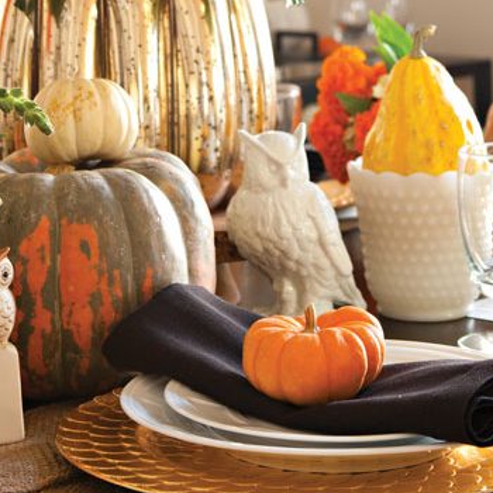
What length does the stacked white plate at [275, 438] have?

Approx. 0.7ft.

